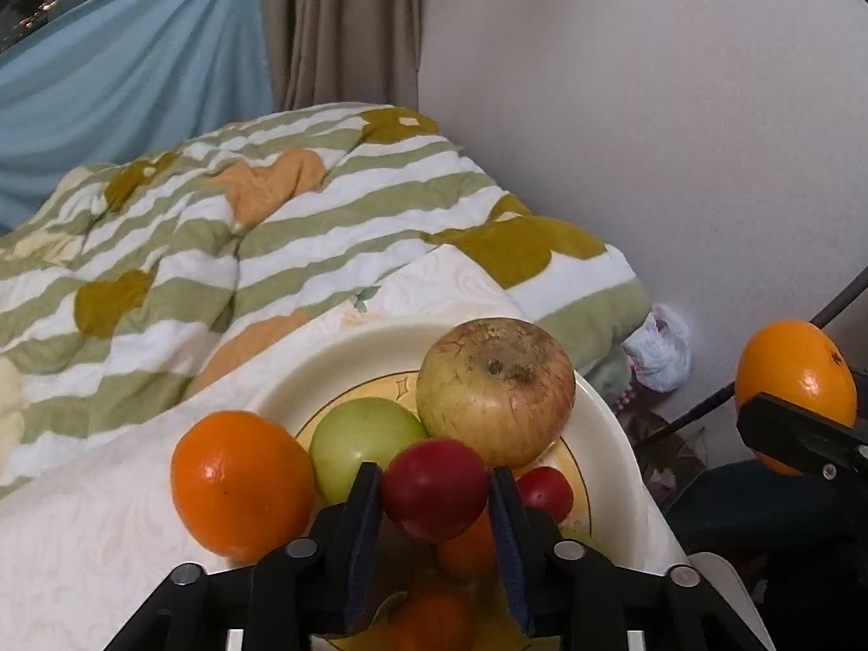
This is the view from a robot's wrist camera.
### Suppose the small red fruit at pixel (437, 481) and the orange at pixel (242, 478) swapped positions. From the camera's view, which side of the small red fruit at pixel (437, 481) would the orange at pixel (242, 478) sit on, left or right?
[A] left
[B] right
B

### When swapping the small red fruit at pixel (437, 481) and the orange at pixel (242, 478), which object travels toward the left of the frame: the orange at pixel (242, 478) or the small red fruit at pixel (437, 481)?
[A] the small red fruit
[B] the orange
A

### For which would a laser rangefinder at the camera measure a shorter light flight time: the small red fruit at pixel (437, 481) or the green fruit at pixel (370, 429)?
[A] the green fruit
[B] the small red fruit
B

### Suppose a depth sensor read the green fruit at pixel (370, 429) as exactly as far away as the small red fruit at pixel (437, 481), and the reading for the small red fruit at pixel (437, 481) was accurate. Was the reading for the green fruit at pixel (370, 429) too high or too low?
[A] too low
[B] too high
A

